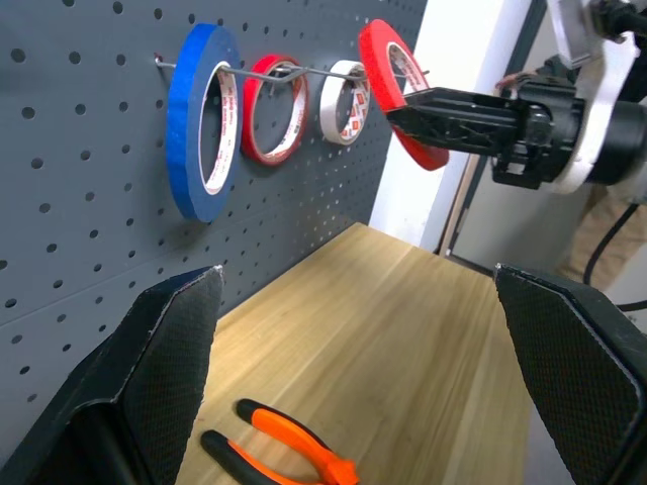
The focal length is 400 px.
(1) Give the depth of the point at x=193, y=358 relative to the camera. Measure in m.
Solution: 0.082m
(2) Compute the depth of the point at x=74, y=344 in camera coordinates. Measure in m.
Solution: 0.268m
(3) Measure the straight-line distance from the point at x=85, y=90 to the point at x=260, y=172. Measure in m.
Solution: 0.178m
(4) which is nearer, the point at x=260, y=172 or the point at x=85, y=90
Solution: the point at x=85, y=90
(5) How much distance separates the camera from the point at x=65, y=198? Measure in m.
Solution: 0.219m
